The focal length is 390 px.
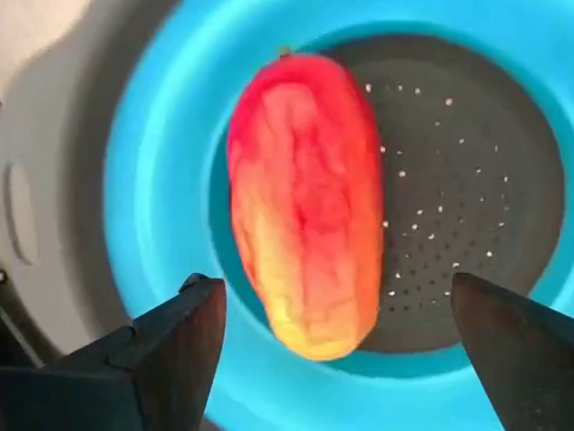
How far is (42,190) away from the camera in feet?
0.399

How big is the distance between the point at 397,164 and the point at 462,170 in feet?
0.084

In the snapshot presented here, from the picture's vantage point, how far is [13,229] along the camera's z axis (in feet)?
0.431

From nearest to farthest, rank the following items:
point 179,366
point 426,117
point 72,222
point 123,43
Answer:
point 179,366 < point 123,43 < point 72,222 < point 426,117

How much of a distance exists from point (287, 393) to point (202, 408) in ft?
0.262

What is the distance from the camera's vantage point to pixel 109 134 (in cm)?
12.3

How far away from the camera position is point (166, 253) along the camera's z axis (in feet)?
0.504

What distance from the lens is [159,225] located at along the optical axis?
14.9 cm

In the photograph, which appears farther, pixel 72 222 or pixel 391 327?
pixel 391 327

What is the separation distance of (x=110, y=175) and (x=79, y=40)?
4.3 centimetres

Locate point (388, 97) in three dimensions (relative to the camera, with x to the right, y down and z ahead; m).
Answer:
(0.040, -0.046, 0.150)

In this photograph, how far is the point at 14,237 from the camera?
0.132 metres

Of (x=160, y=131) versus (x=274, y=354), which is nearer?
(x=160, y=131)

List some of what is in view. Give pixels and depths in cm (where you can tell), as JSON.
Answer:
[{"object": "large red-orange oval fruit", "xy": [305, 204]}, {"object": "blue bowl", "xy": [157, 180], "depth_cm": 14.3}]

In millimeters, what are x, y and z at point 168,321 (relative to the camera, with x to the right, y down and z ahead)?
(-23, 21, 77)

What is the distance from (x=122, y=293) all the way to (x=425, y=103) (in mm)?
134

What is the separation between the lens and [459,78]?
140 millimetres

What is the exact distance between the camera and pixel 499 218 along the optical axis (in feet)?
0.507
